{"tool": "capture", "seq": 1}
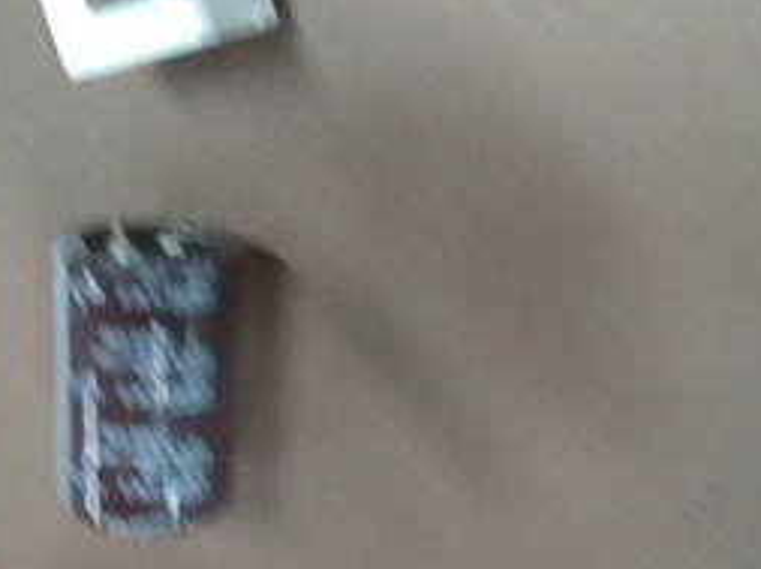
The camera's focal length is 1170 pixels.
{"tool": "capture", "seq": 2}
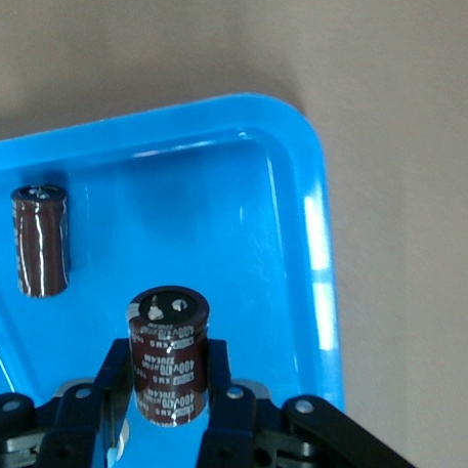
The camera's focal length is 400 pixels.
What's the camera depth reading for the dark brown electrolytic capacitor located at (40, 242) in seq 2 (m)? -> roughly 0.219m
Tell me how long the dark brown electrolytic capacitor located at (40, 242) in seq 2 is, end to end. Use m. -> roughly 0.064m
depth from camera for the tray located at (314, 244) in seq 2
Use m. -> roughly 0.194m
